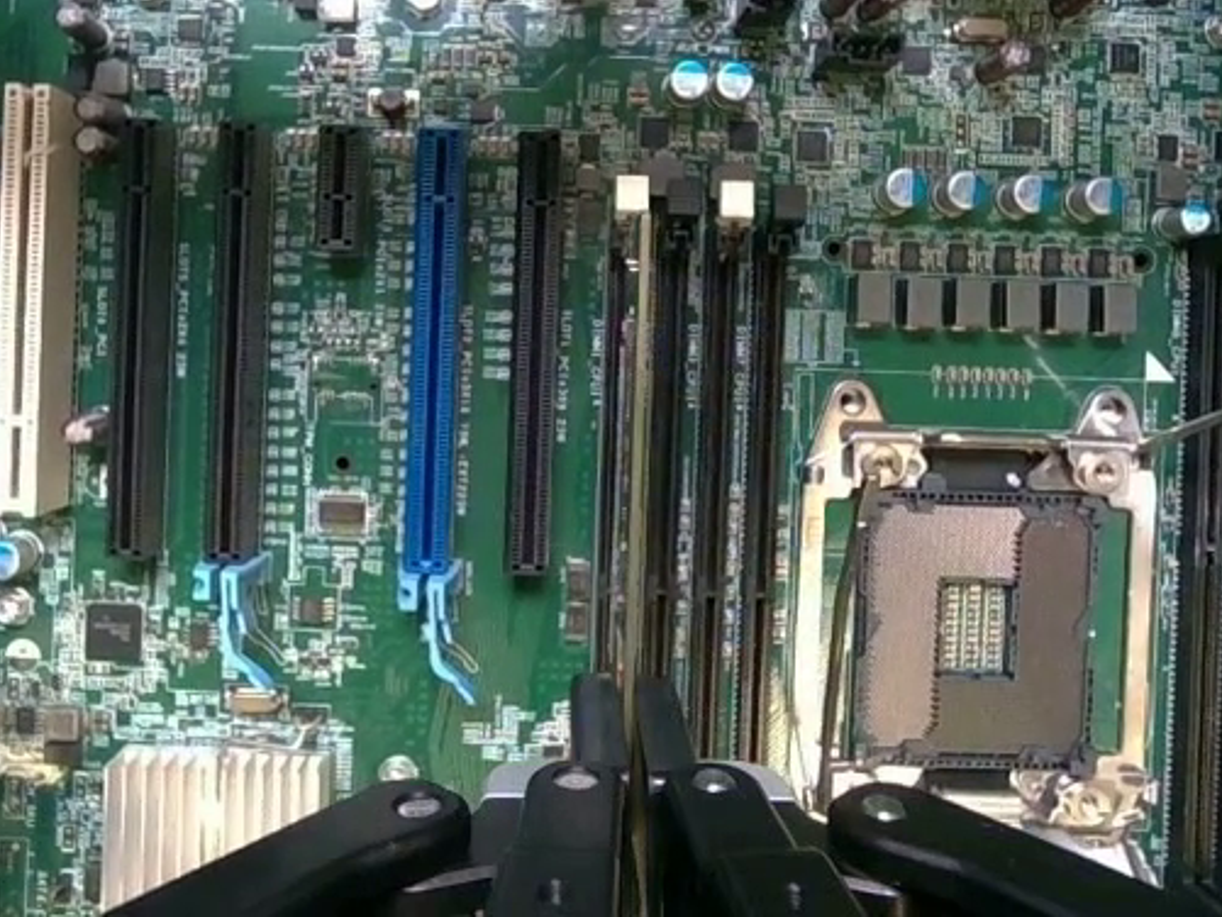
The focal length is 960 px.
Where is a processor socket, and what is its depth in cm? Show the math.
Location: (979, 627)
Edges: (967, 760), (975, 502)
Size in the image = √((975 − 967)² + (760 − 502)²) = 258 px
True size ≈ 5.5 cm
Depth = focal length × true size ÷ size in the image = 960 × 5.5 ÷ 258 = 20.5 cm
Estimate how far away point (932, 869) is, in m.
0.09
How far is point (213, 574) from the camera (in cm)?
19.0
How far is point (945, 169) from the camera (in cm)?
20.5
